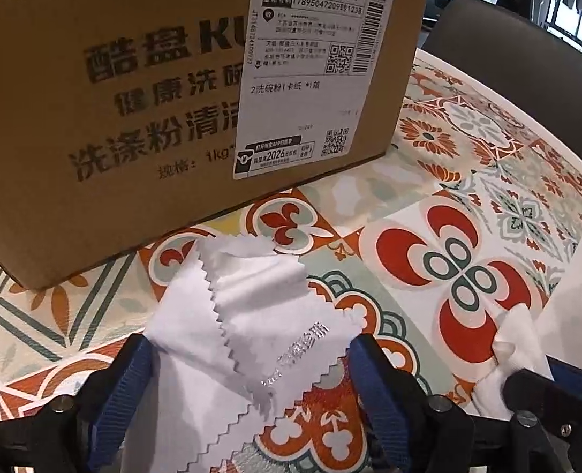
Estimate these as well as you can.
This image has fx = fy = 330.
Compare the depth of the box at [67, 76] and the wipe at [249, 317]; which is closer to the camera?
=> the box
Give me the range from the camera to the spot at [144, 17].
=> about 7.5 centimetres
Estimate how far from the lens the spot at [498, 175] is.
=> about 21.9 centimetres
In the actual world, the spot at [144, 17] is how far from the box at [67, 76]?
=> about 2.9 centimetres
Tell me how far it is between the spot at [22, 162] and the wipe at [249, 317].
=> about 10.1 centimetres
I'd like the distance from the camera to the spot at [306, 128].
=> about 14.9 centimetres
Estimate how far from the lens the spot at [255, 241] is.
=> about 15.0 centimetres
